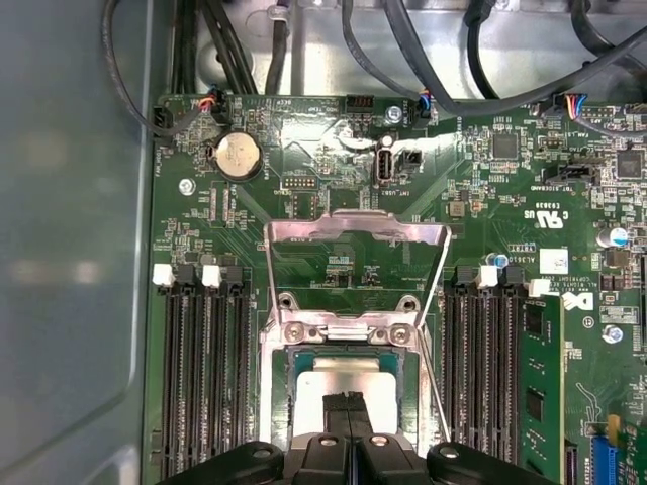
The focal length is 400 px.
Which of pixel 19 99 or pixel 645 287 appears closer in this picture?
pixel 19 99

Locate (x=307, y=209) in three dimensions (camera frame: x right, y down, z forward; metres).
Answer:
(-0.006, -0.017, 0.184)

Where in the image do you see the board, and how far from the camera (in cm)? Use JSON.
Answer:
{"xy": [302, 152], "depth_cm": 18.5}

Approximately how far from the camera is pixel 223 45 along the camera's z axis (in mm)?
197

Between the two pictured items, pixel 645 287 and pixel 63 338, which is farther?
pixel 645 287

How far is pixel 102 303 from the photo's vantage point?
0.150 m

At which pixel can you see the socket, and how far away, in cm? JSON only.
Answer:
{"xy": [340, 330], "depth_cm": 17.5}

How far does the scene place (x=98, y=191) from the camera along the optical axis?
14.6cm

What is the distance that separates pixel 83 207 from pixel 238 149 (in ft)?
0.224

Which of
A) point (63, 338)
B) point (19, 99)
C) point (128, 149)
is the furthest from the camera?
point (128, 149)

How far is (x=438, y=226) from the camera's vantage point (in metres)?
0.129

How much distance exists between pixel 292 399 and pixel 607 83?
216mm

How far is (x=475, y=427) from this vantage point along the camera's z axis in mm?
175

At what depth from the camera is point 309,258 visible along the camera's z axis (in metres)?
0.182

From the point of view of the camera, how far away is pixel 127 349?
0.169 meters

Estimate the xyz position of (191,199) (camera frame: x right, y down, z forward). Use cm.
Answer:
(-5.9, -2.2, 18.4)

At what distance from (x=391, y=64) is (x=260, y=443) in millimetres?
180

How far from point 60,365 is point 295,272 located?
0.310 ft

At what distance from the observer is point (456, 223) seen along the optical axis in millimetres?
182
